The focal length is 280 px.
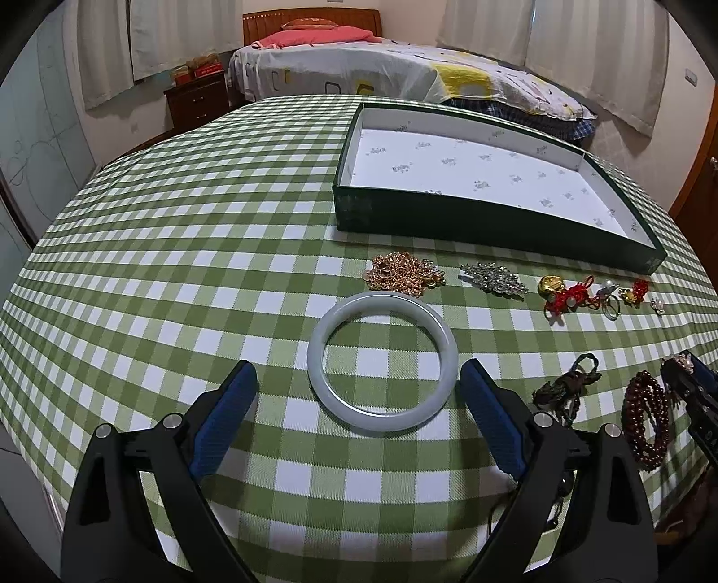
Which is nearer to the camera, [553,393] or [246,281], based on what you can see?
[553,393]

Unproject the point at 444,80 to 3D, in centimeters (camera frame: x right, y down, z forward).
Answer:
(18.6, -46.0, 45.7)

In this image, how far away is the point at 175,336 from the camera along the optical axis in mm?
128

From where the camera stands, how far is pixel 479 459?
9.6cm

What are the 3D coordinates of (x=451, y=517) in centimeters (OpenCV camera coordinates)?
(3.8, 9.4, 8.0)

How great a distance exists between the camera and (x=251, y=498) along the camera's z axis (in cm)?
8.4

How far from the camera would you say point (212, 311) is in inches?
5.49

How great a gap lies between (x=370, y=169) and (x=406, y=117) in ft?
0.406

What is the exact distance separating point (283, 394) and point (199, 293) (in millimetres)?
82

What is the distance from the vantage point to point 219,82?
1.353 meters

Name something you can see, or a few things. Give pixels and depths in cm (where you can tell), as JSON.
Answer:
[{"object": "shallow dark green box", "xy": [449, 220], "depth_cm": 16.1}, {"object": "pale jade bangle", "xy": [383, 362]}, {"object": "gold chain", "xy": [402, 274]}]

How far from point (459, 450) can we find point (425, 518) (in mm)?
34

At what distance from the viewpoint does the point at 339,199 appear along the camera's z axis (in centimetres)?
15.6

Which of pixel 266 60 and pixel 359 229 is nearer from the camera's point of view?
pixel 359 229

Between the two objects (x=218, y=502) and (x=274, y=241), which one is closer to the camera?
(x=218, y=502)

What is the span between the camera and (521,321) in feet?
0.457

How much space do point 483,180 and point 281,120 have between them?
0.945ft

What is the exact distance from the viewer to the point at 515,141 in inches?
11.06
